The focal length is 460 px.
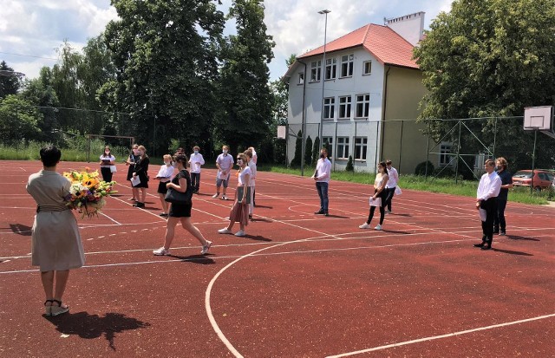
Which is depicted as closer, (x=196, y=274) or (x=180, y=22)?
(x=196, y=274)

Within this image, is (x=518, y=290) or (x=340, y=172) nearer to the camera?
(x=518, y=290)

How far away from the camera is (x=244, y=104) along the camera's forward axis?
141 feet

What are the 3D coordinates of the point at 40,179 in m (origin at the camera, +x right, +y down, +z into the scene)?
(-2.50, 0.00, 4.88)

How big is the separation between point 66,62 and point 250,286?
53.3 metres

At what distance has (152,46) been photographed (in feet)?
128

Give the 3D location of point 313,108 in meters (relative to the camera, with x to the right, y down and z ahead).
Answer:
(3.37, -6.57, 43.31)

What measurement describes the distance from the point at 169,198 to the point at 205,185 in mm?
14055

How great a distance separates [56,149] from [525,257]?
845 centimetres

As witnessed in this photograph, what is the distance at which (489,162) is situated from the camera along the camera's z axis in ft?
31.9

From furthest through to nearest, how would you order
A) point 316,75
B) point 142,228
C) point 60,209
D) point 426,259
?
point 316,75 → point 142,228 → point 426,259 → point 60,209

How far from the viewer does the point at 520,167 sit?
91.7 ft

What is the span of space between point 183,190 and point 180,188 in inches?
2.0

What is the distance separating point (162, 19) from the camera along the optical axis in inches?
1578

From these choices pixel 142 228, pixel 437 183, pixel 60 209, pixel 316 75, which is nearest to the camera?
pixel 60 209

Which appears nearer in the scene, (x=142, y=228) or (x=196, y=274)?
(x=196, y=274)

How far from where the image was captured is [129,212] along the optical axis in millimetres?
12523

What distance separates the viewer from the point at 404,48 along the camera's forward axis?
1626 inches

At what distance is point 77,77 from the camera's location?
52.4 m

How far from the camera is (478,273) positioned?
7.59 m

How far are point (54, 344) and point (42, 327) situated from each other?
475 mm

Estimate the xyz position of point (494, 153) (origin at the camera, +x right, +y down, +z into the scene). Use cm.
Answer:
(1320, -153, 2811)

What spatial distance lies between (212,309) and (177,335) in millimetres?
819
